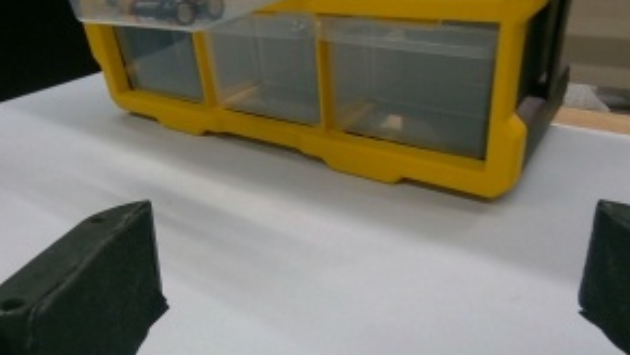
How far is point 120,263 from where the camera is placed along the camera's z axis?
80 mm

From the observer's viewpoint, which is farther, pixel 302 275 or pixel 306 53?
pixel 306 53

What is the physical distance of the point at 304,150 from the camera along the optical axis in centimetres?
35.1

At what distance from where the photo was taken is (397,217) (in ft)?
0.920

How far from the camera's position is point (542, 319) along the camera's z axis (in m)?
0.199

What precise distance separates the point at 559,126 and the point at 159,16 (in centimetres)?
30.7

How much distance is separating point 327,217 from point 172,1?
149 mm

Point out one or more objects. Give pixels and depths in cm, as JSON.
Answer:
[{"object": "organizer", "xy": [358, 70], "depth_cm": 30.9}]

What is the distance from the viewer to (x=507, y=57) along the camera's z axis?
239 millimetres

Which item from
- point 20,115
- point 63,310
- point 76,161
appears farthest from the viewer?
point 20,115

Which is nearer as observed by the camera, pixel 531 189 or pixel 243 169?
pixel 531 189

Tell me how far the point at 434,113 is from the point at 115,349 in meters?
0.247

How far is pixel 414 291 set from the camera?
22.4 centimetres

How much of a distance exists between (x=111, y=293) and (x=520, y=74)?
0.241 meters

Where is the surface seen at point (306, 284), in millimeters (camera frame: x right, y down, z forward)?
(-4, 54, 237)

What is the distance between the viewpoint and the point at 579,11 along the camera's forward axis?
4.046ft

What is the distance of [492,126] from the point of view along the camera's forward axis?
26.0cm

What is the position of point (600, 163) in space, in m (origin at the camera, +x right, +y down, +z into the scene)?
(0.195, -0.010, 0.314)
